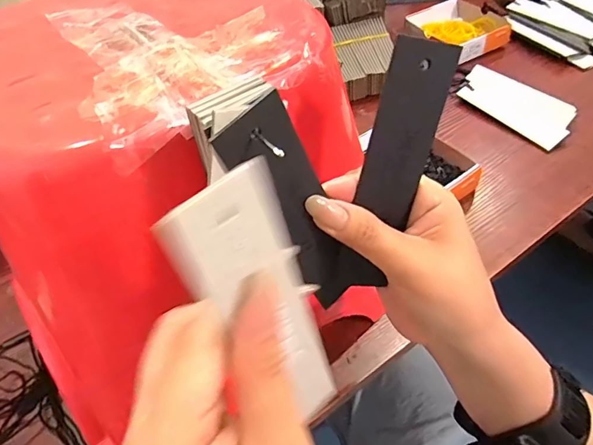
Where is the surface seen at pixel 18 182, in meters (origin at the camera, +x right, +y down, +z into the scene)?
(-0.113, -0.017, 0.183)

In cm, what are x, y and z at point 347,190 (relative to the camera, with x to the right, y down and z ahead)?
(2.4, -1.6, 20.8)

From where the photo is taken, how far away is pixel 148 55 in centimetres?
21.0

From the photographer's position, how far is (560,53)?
22.45 inches

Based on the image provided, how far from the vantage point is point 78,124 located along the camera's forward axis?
0.180 m

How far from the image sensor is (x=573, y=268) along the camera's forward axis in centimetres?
111.9

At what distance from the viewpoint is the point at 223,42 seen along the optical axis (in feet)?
0.719

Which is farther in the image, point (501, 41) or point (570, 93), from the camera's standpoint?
point (501, 41)

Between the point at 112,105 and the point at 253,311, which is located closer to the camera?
the point at 253,311

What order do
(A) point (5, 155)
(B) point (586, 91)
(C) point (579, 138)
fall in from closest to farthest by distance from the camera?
(A) point (5, 155) < (C) point (579, 138) < (B) point (586, 91)

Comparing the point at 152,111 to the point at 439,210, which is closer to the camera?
the point at 152,111

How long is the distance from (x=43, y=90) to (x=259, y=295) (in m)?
0.145

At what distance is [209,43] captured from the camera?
0.717ft

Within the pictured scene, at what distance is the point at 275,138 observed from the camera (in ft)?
0.559

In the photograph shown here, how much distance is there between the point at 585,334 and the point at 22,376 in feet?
3.699

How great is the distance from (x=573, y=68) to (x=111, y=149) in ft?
2.008

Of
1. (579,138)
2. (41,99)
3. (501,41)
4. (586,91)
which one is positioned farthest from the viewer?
(501,41)

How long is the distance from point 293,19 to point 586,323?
1.127 metres

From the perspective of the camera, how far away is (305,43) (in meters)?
0.212

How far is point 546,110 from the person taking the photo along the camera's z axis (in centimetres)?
48.6

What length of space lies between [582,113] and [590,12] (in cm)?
22.8

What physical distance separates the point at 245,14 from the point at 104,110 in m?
0.102

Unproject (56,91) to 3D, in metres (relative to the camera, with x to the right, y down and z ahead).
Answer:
(-0.110, -0.061, 0.202)
